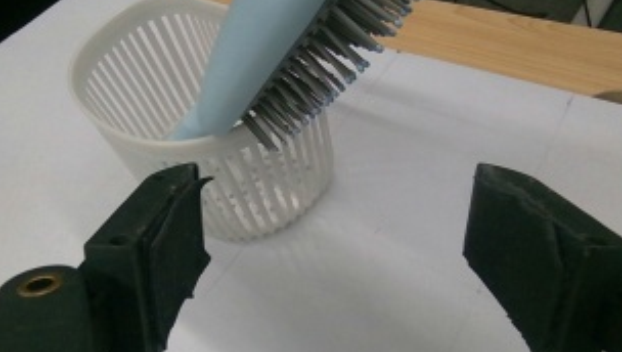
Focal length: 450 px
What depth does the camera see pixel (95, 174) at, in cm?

Roughly 30.9 centimeters from the viewpoint.

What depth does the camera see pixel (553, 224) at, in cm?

Roughly 7.6 centimeters from the viewpoint.

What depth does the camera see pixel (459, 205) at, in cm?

Roughly 24.3 centimeters from the viewpoint.

